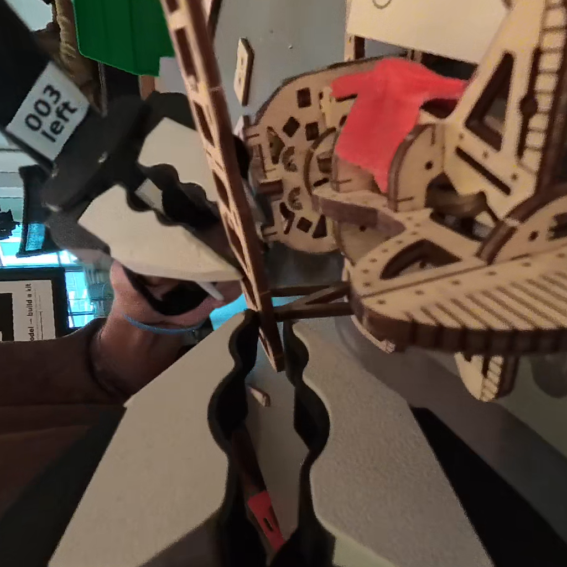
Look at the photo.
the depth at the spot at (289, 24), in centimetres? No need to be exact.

24 centimetres

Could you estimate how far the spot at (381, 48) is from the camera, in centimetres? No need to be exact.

16 centimetres

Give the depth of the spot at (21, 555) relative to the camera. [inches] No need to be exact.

2 inches

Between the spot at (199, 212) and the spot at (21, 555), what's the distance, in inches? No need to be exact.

7 inches

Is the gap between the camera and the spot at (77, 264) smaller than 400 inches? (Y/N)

Y

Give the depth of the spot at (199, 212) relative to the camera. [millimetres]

232 millimetres

